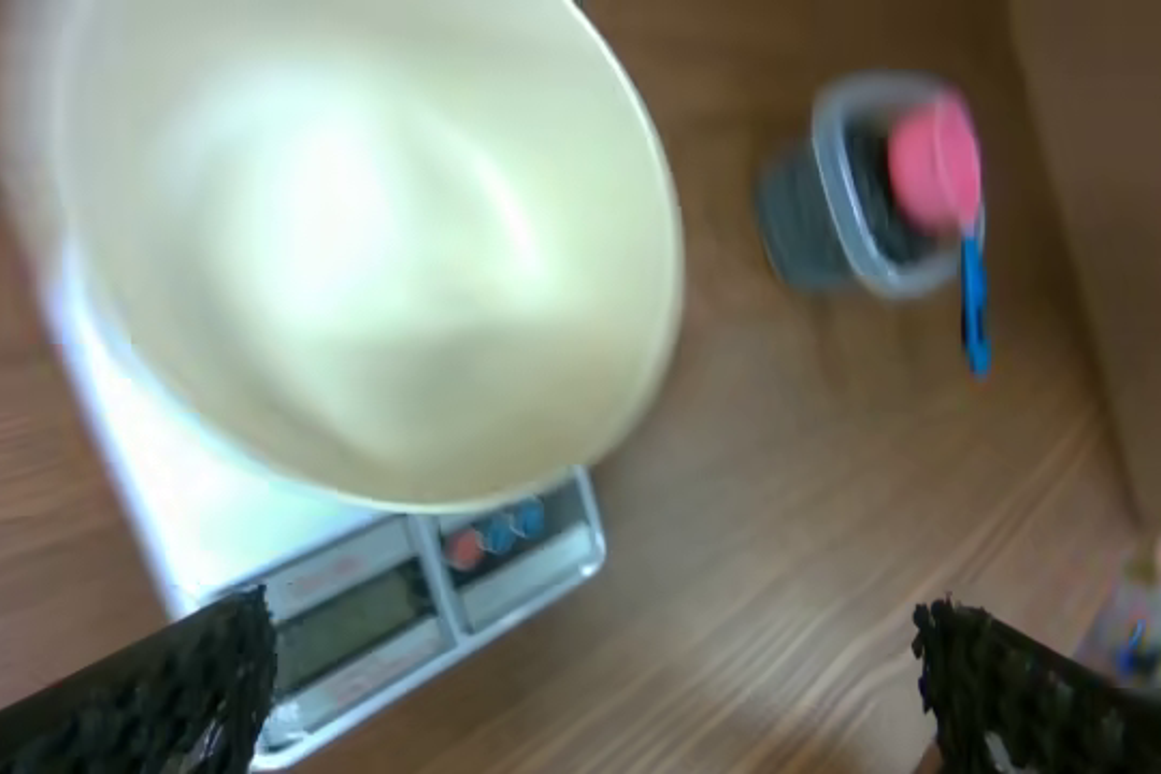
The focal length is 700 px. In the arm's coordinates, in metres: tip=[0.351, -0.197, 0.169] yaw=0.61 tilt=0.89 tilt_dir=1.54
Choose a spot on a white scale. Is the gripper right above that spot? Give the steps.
White scale: at (394, 588)
Going straight down, the gripper lands at: (310, 577)
Offset right in the image ≈ 0.029 m
Offset up in the image ≈ -0.004 m
Image right, in the arm's axes = (cos(yaw), sin(yaw)) = (cos(0.61), sin(0.61)) = (0.820, 0.573)
Image up, in the arm's axes = (-sin(yaw), cos(yaw)) = (-0.573, 0.820)
Move = offset right × image right + offset up × image up = 0.029 × (0.820, 0.573) + (-0.004) × (-0.573, 0.820) = (0.026, 0.013) m
Target = tip + move = (0.351, -0.197) + (0.026, 0.013) = (0.377, -0.184) m
Distance to move = √(0.026² + 0.013²) = 0.029 m
Lined up (within 0.02 m)? 0.029 ≥ 0.02, so no
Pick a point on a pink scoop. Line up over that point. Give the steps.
Pink scoop: at (936, 149)
Going straight down, the gripper lands at: (310, 577)
Offset right in the image ≈ 0.300 m
Offset up in the image ≈ 0.234 m
Image right, in the arm's axes = (cos(yaw), sin(yaw)) = (cos(0.61), sin(0.61)) = (0.820, 0.573)
Image up, in the arm's axes = (-sin(yaw), cos(yaw)) = (-0.573, 0.820)
Move = offset right × image right + offset up × image up = 0.300 × (0.820, 0.573) + 0.234 × (-0.573, 0.820) = (0.112, 0.364) m
Target = tip + move = (0.351, -0.197) + (0.112, 0.364) = (0.463, 0.167) m
Distance to move = √(0.112² + 0.364²) = 0.381 m
Lined up before the move (within 0.02 m)? 0.381 ≥ 0.02, so no
